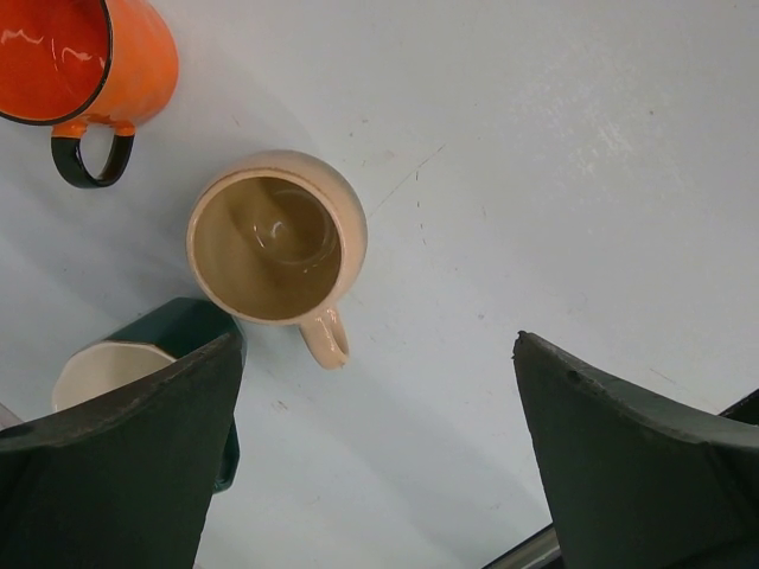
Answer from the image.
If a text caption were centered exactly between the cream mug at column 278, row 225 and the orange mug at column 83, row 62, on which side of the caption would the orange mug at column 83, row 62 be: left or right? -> left
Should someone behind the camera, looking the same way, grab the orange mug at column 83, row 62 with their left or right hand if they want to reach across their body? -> right
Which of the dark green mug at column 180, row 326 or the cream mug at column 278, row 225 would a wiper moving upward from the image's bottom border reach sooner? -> the dark green mug
